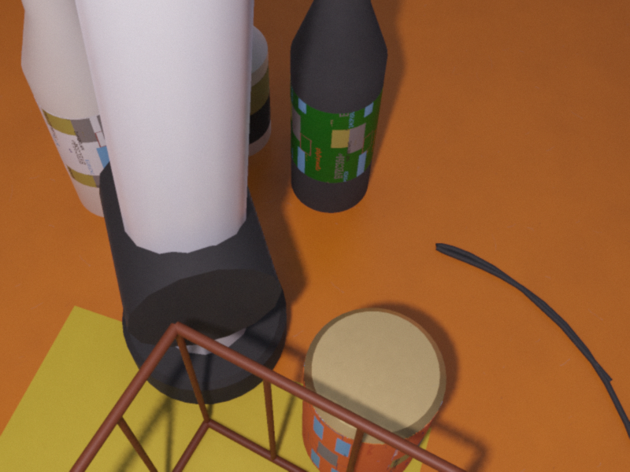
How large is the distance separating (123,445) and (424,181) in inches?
11.46

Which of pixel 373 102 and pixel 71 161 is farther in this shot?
pixel 71 161

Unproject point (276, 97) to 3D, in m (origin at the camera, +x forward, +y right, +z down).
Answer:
(0.621, -0.032, -0.114)

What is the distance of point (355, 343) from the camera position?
0.393m

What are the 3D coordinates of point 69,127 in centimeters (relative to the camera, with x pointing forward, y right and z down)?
(46.6, -15.2, -6.8)

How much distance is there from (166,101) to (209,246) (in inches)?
4.18

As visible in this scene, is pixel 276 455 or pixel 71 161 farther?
pixel 71 161

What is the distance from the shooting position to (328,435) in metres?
0.388

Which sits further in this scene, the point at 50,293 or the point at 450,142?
the point at 450,142

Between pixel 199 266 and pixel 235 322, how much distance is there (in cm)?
6.5

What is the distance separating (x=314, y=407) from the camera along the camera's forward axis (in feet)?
1.241

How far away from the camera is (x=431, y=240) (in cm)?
55.4

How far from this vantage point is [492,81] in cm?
63.6

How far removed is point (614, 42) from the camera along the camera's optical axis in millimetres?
663

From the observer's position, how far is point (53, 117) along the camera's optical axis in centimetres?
46.3

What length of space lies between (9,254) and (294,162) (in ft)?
0.709

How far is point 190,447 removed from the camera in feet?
1.528
